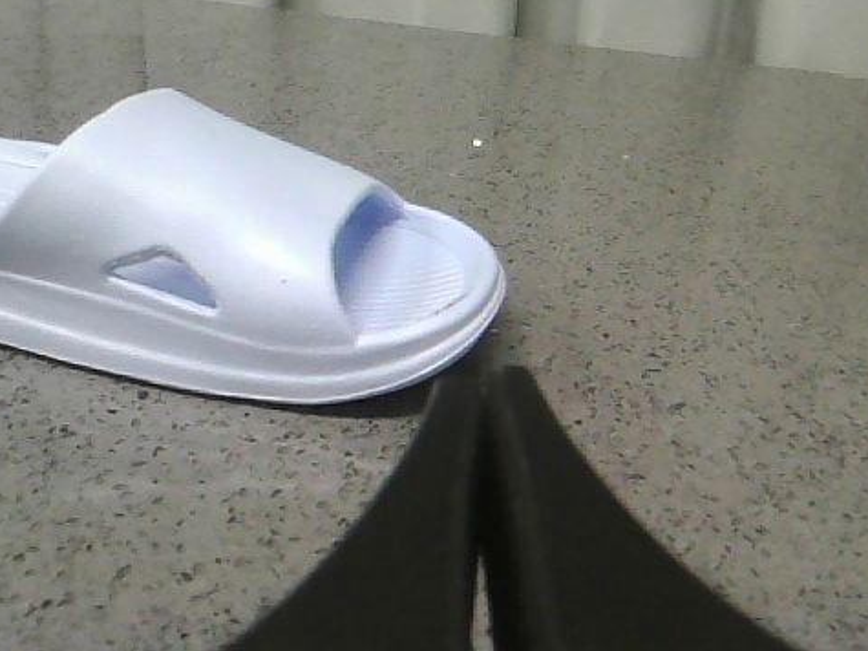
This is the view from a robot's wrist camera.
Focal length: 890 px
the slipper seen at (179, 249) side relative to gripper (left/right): Left.
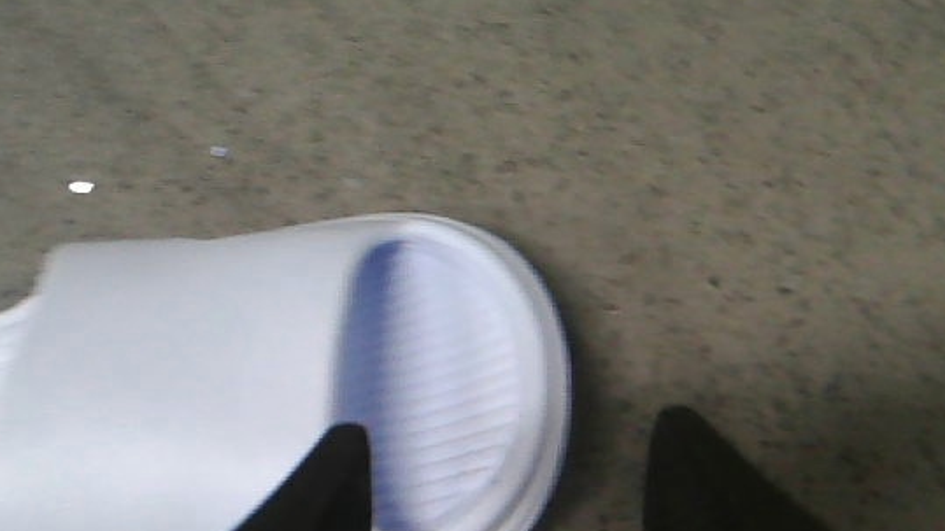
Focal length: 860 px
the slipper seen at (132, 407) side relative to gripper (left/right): Left.
